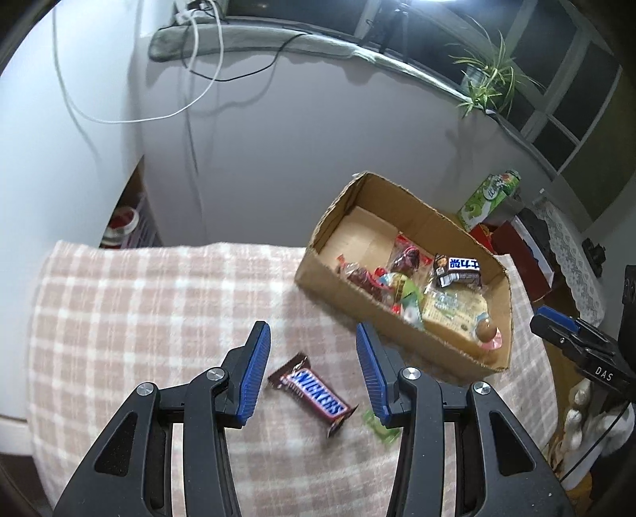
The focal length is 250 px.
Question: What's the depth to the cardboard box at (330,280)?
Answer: From the lens, the cardboard box at (330,280) is about 208 millimeters away.

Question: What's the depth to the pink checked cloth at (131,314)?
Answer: From the lens, the pink checked cloth at (131,314) is about 185 millimeters away.

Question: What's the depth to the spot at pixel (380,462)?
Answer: From the lens, the spot at pixel (380,462) is about 171 millimeters away.

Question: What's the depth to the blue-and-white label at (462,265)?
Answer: From the lens, the blue-and-white label at (462,265) is about 251 millimeters away.

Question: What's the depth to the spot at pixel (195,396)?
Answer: From the lens, the spot at pixel (195,396) is about 66 millimeters away.

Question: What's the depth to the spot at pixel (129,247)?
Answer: From the lens, the spot at pixel (129,247) is about 518 millimeters away.

